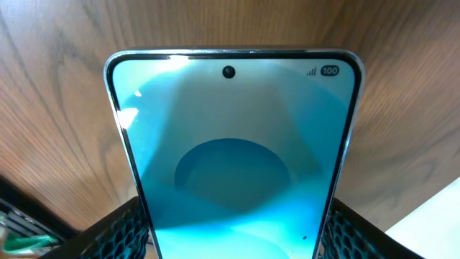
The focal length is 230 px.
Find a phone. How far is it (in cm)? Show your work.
Location: (233, 116)
Edge pixels: (126, 154), (344, 154)
Size in the image = 344 - 126 = 218 px
Physical size ~ 7.2 cm
Depth = focal length * physical size / size in the image = 230 * 7.2 / 218 = 7.6 cm
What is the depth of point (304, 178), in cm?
7.9
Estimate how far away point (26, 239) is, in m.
0.400
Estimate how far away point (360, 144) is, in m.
0.324
